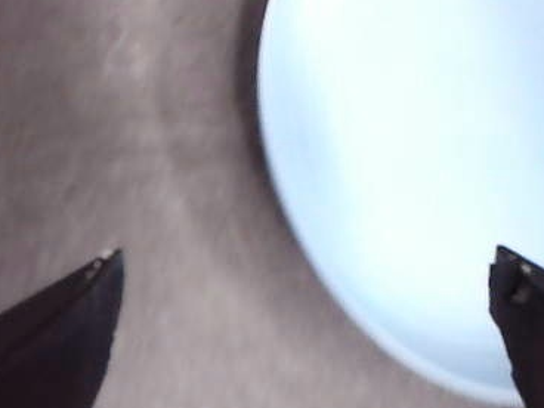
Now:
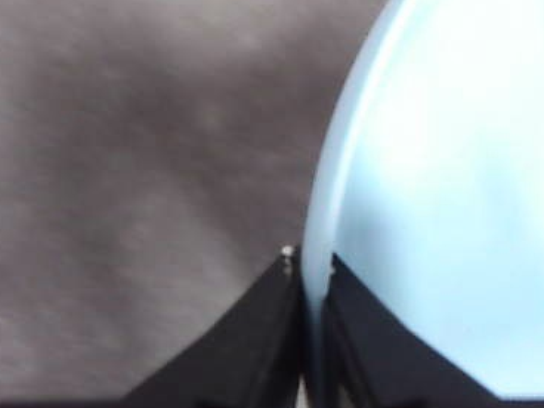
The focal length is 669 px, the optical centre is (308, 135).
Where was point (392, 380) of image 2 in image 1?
on the gripper
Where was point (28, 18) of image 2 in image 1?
out of view
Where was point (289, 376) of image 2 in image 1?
on the gripper
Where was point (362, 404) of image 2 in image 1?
on the gripper
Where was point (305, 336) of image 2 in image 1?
on the gripper
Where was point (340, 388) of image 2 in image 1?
on the gripper
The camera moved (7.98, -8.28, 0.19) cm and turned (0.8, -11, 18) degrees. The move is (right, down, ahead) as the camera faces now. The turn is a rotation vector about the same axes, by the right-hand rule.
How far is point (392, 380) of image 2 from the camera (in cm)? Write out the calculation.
In image 1: it moves with the camera, so can't triangulate
Depth by eye ≈ 8.2 cm
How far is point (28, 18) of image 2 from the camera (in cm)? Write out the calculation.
In image 1: out of view, so can't triangulate
Depth by eye ≈ 27.6 cm
